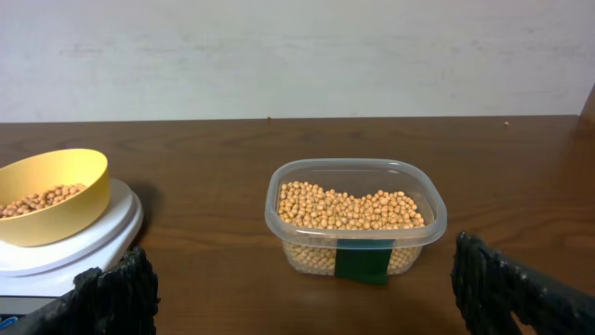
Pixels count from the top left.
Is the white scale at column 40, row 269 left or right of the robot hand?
left

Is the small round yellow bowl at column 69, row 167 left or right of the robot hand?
left

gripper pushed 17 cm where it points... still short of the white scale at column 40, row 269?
nope

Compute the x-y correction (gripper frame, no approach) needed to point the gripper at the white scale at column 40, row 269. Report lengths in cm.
left: 23.1 cm and down: 12.6 cm

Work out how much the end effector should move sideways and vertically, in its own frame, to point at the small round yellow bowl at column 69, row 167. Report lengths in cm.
left: 25.8 cm and down: 7.1 cm

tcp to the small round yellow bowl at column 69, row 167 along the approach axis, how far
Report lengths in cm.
23.5 cm

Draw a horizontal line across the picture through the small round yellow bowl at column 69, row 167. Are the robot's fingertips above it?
nope

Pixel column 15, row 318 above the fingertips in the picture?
nope

